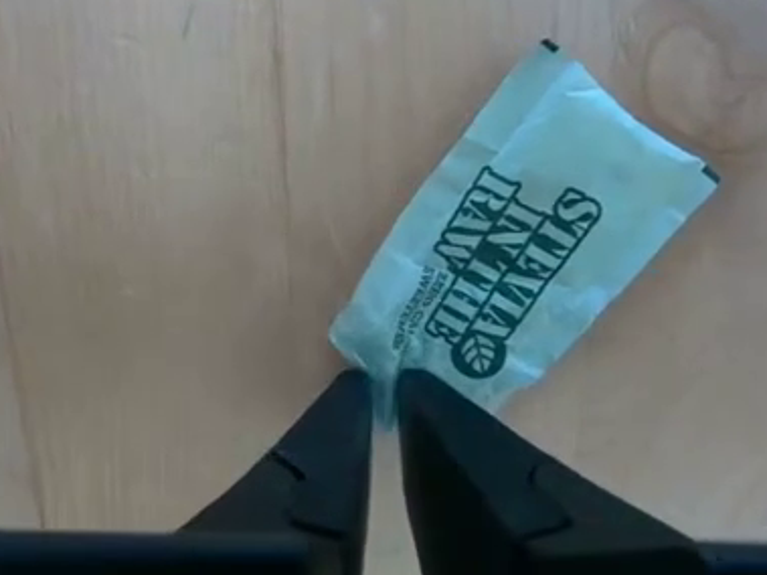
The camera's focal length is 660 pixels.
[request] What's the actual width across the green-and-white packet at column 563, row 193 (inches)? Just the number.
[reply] 1.2
